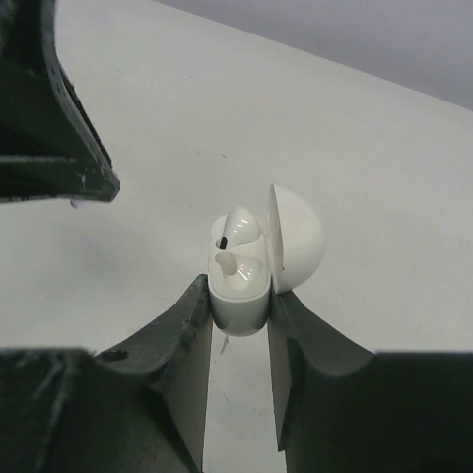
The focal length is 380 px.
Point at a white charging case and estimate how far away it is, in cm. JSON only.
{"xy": [286, 255], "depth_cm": 11.1}
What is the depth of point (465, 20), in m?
0.48
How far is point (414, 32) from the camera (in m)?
0.52
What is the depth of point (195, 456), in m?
0.09
